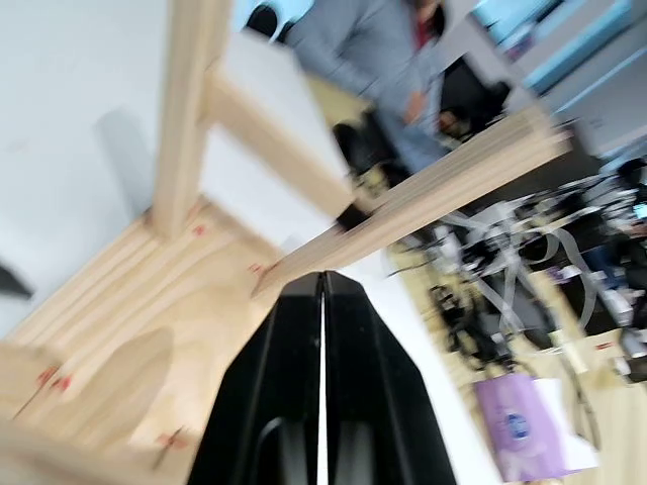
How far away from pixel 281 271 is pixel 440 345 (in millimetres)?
313

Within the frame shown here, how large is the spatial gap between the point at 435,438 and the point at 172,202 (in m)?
0.213

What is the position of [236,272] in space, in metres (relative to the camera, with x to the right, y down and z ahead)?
(-0.074, 0.011, 0.259)

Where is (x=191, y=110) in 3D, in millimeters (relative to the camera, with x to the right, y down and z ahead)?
(-71, -79, 164)

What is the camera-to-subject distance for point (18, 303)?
0.191 metres

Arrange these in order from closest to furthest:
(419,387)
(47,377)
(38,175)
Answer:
(419,387) → (47,377) → (38,175)

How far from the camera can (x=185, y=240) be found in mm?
253

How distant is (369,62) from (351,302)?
957 mm

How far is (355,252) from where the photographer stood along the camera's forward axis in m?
0.200

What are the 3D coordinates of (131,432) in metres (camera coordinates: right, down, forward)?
(-0.111, 0.101, 0.177)

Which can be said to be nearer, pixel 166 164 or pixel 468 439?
pixel 166 164

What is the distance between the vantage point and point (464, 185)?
0.158 metres

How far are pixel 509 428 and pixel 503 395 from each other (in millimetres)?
40

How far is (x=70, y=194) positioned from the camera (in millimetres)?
241

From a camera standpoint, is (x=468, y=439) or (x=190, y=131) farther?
(x=468, y=439)

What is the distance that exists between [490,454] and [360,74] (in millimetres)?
871

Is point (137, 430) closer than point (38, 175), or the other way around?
point (137, 430)

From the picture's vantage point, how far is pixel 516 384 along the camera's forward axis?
411mm

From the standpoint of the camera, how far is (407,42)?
0.858m

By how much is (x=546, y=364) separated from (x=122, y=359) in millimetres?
748

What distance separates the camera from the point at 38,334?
179mm

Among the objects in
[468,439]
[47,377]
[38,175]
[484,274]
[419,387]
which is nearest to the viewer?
[419,387]

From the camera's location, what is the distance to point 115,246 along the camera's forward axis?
226mm
